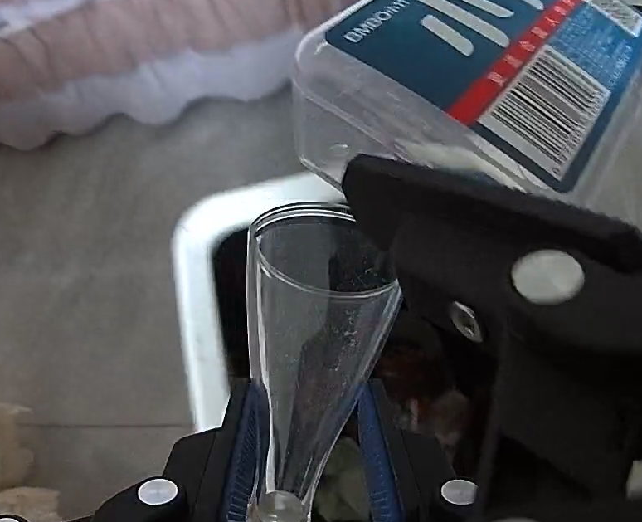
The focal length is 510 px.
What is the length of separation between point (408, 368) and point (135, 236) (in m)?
0.37

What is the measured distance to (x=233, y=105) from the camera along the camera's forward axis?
0.67 m

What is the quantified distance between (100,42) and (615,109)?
0.58 m

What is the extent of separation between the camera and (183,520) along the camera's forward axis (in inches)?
2.81

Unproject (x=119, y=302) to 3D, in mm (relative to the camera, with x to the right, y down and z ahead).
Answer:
(-236, 48, 564)

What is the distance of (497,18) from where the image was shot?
0.08 metres

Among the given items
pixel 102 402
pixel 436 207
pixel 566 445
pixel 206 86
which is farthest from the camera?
pixel 206 86

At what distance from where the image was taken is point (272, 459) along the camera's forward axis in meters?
0.11

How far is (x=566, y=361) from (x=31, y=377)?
0.62 m

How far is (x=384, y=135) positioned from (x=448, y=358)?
0.39 meters

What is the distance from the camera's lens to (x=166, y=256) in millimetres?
584

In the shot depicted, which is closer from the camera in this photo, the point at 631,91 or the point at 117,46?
the point at 631,91

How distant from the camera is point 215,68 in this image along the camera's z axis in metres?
0.58

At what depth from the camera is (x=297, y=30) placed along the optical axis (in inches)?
21.20

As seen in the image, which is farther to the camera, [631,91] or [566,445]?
[631,91]

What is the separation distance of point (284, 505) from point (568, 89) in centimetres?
10.5

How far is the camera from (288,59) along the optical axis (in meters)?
0.58

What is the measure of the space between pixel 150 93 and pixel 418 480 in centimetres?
62.8

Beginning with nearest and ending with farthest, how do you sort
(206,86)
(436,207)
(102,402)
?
1. (436,207)
2. (102,402)
3. (206,86)

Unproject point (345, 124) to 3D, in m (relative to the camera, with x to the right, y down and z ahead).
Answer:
(0.004, -0.022, 0.081)

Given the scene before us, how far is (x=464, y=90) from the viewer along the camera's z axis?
0.07 meters

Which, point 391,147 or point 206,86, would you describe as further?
point 206,86

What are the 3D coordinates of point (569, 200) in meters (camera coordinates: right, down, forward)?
(0.037, -0.009, 0.069)
